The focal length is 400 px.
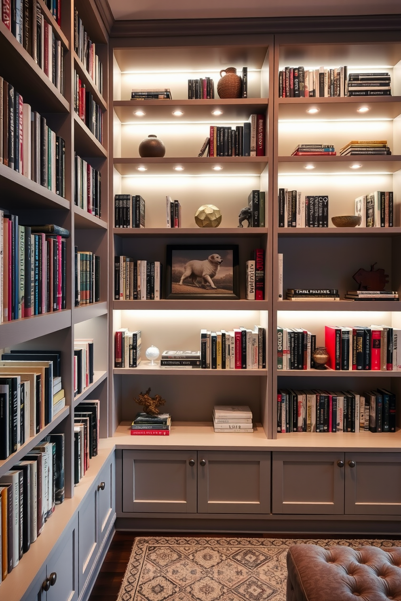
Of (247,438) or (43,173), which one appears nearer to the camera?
(43,173)

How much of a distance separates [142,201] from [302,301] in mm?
1195

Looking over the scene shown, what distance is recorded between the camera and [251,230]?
2398 mm

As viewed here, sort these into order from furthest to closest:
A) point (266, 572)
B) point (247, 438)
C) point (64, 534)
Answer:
point (247, 438) → point (266, 572) → point (64, 534)

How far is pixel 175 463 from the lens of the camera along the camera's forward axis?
7.62 feet

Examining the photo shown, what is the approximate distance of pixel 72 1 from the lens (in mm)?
1711

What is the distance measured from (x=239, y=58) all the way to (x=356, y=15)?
0.70m

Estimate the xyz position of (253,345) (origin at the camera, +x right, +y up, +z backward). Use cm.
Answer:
(33, -28, -249)

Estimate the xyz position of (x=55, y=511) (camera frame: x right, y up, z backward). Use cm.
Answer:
(-57, -83, -157)

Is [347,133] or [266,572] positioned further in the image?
[347,133]

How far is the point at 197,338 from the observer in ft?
9.13

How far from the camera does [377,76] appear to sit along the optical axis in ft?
7.91

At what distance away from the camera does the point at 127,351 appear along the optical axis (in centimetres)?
253

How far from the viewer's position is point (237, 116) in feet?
8.45

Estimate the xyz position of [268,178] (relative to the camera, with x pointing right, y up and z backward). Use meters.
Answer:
(0.41, 0.73, -2.41)

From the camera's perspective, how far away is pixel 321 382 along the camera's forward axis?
273cm

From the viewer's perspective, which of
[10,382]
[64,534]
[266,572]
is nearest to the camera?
[10,382]

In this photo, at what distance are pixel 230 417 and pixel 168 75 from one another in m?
2.31

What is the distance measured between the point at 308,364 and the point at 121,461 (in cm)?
126

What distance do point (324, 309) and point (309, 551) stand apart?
4.35 feet

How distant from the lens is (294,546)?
1572 mm

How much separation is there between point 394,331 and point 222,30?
6.83 feet

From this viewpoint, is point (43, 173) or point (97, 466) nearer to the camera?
point (43, 173)
